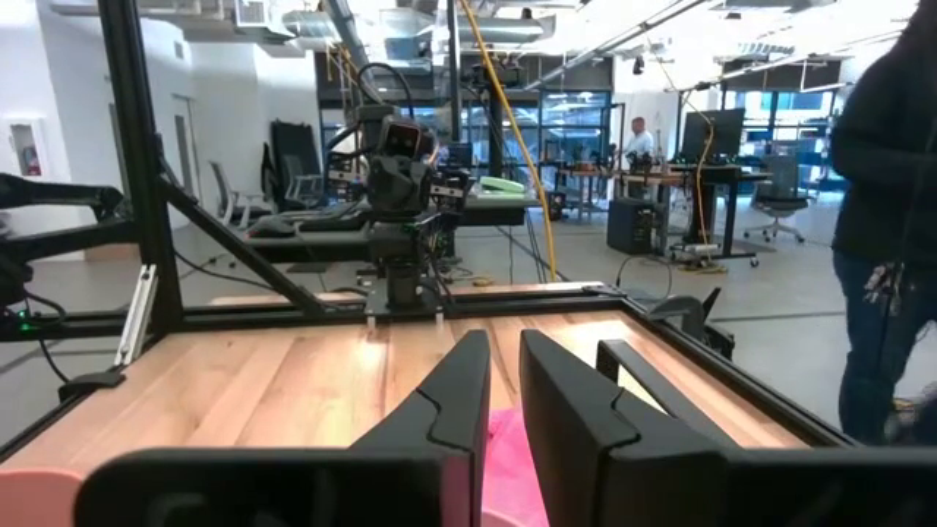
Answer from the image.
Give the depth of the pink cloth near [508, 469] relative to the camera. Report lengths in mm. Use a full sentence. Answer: From the viewpoint of this photo, the pink cloth near [508, 469] is 393 mm away.
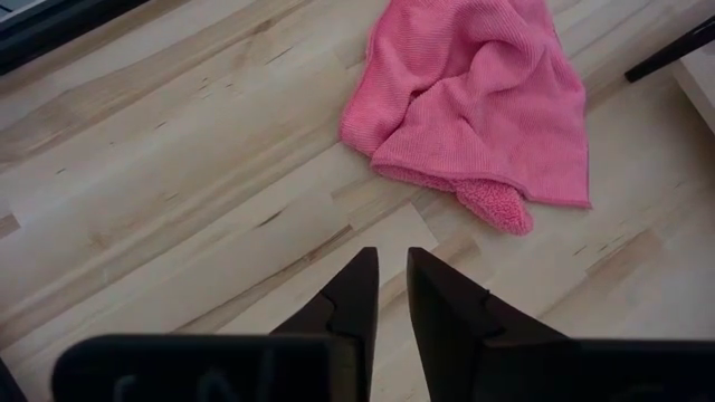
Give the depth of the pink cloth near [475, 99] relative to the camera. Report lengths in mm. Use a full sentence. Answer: From the viewpoint of this photo, the pink cloth is 272 mm away.
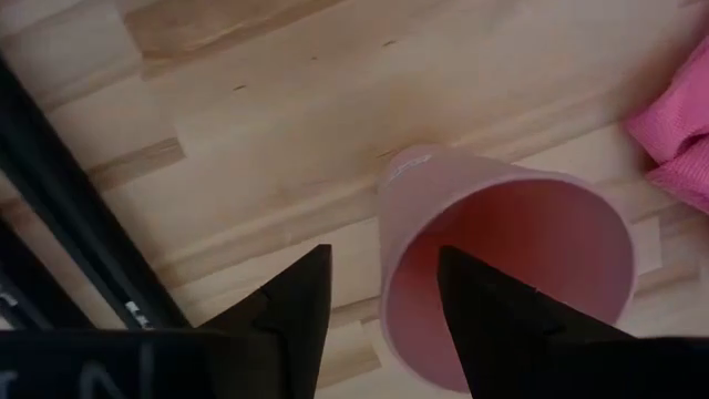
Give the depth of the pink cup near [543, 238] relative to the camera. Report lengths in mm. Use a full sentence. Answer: From the viewpoint of this photo, the pink cup near [543, 238] is 144 mm away.
